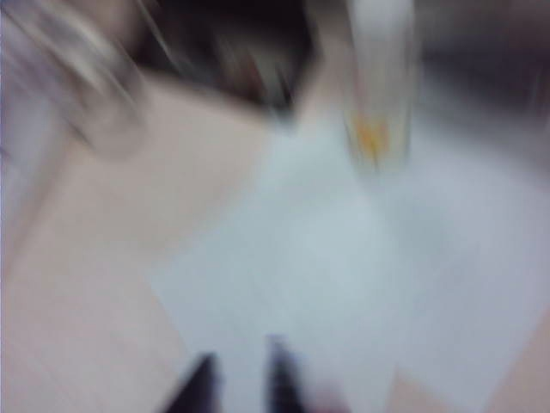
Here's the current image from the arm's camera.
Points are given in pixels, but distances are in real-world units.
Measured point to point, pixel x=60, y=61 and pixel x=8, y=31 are 4.0 inches apart.
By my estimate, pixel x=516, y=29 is 15.4 inches from the camera.
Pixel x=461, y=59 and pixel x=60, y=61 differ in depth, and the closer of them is pixel x=461, y=59.
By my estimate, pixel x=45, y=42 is 22.3 inches from the camera.
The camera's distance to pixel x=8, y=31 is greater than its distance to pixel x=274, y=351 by 5.3 inches.
